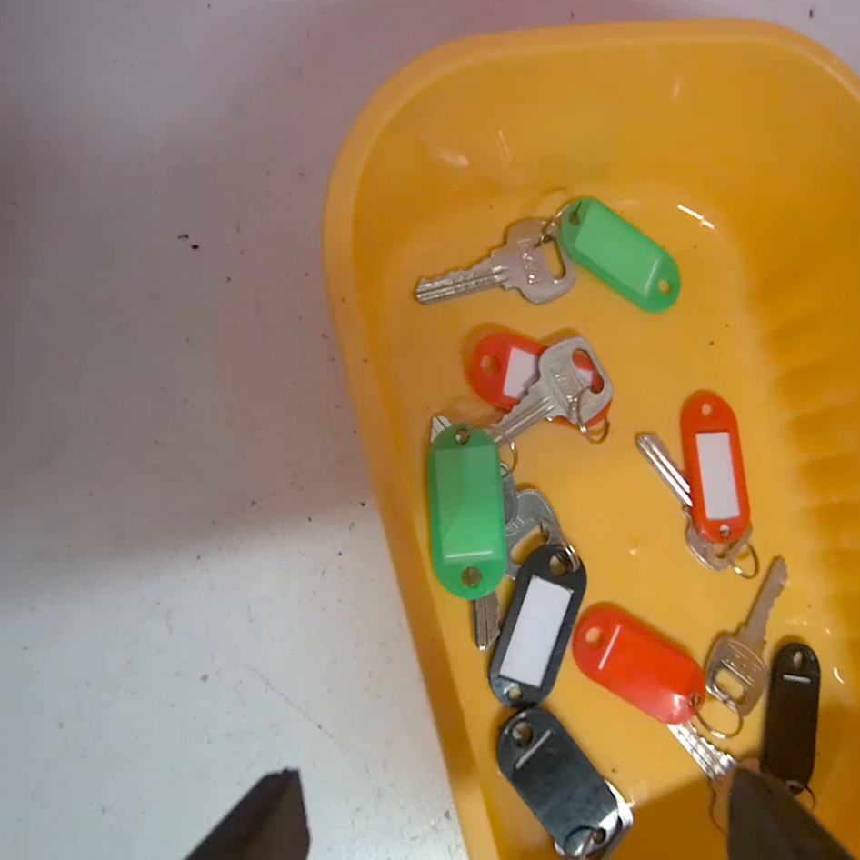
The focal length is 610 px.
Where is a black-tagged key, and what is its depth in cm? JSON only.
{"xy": [554, 578], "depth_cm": 19.7}
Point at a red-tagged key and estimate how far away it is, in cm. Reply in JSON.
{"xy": [627, 658], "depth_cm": 20.2}
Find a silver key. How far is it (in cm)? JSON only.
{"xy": [518, 267], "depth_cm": 20.7}
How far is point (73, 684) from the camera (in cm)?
15.8
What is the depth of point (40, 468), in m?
0.160
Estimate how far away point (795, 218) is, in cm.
20.8
